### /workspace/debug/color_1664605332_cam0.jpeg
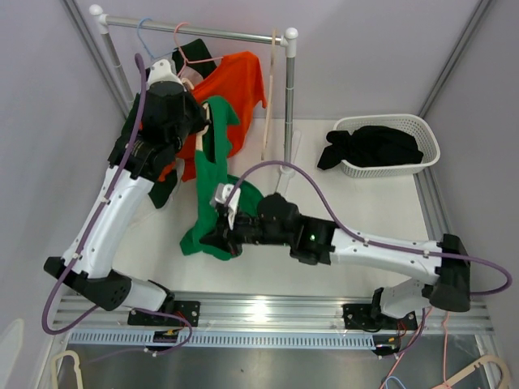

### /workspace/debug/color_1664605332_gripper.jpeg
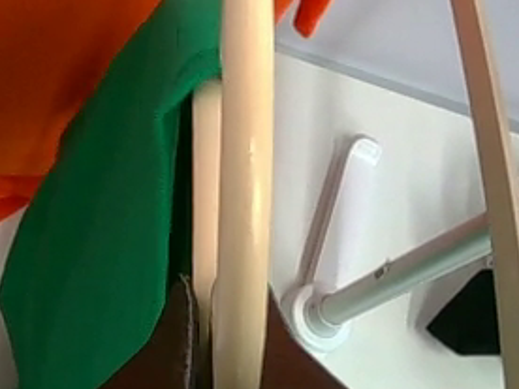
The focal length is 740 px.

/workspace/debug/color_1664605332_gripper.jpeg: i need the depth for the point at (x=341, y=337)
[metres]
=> 0.602
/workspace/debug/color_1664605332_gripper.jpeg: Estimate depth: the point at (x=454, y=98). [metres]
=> 0.795
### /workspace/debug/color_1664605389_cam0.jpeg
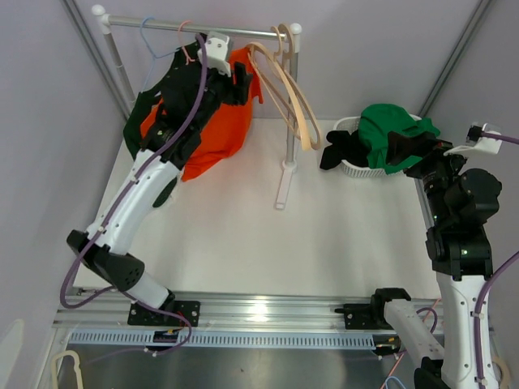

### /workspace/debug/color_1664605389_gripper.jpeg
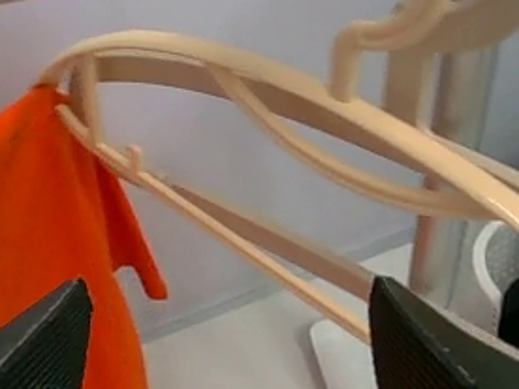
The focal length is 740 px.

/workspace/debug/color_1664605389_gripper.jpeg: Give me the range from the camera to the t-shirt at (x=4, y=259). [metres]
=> 0.373
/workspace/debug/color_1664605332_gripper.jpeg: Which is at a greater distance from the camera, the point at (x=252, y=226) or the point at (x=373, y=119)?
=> point at (x=373, y=119)
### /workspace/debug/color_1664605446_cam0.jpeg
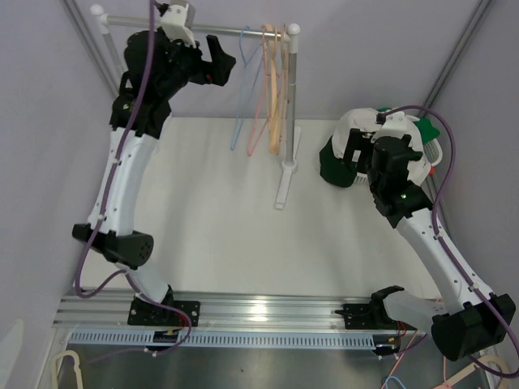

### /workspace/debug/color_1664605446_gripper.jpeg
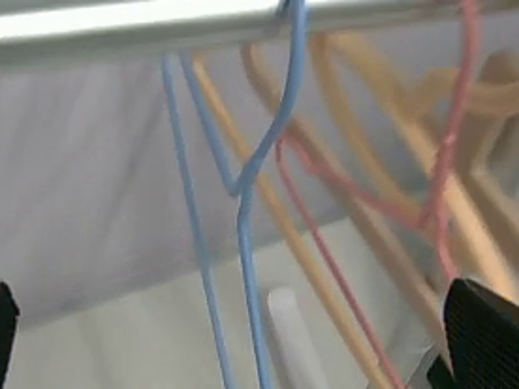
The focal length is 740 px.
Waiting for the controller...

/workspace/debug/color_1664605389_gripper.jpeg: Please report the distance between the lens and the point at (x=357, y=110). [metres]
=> 0.253
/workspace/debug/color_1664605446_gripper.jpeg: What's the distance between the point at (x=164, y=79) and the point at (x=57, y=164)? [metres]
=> 0.107
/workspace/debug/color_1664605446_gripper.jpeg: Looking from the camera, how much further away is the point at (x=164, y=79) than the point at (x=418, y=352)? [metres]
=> 0.140
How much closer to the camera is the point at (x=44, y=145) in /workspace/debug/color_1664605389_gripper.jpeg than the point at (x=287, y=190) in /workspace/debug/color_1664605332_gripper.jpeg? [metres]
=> 0.283
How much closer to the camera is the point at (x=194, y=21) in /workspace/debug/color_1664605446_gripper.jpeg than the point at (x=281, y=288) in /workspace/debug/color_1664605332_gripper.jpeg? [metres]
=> 0.431
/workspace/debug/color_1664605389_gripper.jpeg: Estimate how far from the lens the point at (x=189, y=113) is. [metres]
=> 0.571
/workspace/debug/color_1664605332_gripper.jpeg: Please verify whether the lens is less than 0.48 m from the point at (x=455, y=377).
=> No
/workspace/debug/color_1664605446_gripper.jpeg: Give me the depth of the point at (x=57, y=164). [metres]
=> 0.569
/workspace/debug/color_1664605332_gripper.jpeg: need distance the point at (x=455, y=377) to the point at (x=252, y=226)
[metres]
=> 0.623
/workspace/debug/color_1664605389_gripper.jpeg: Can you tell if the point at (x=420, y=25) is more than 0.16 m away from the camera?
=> Yes
